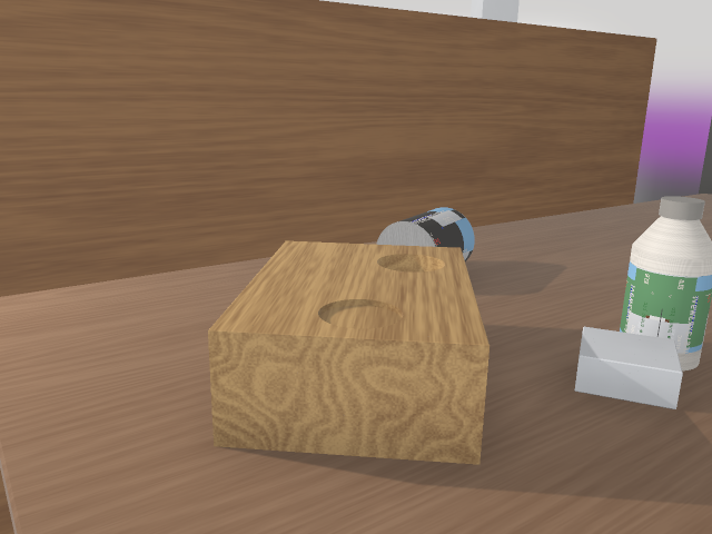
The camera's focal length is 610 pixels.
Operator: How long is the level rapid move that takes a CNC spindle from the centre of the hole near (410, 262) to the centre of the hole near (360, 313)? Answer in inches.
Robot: 4.9 inches
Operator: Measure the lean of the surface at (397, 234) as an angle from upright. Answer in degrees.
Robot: 0°
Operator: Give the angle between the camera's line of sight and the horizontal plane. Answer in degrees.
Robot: 16°
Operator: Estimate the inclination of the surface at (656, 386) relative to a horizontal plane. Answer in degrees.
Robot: 90°
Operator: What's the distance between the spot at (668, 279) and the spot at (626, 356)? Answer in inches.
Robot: 2.9 inches
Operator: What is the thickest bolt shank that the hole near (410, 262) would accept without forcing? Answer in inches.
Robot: 2.1 inches
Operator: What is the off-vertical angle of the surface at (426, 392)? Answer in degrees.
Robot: 0°
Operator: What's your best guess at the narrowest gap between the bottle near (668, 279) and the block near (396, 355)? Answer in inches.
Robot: 5.2 inches
